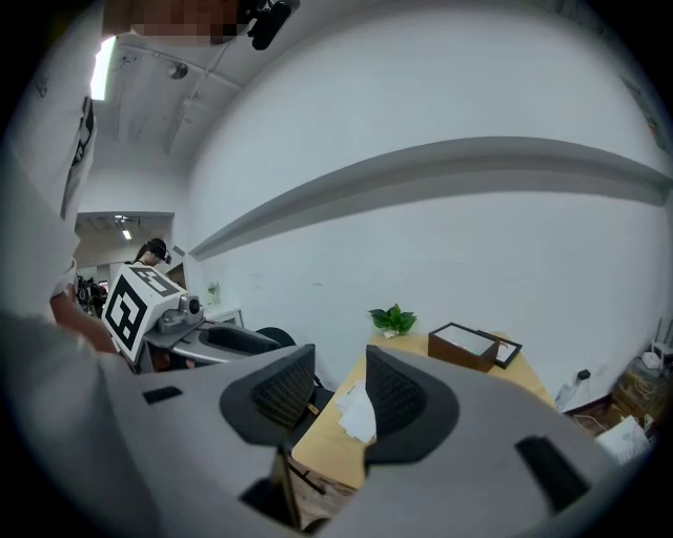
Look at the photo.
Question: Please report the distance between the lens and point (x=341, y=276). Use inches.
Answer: about 32.8 in

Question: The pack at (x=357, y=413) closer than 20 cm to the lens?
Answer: no

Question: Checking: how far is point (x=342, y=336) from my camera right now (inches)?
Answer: about 34.3 in

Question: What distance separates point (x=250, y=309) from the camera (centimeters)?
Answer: about 131.2 cm

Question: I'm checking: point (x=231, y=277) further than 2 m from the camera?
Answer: no

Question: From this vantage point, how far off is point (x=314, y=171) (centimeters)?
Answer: about 65.6 cm

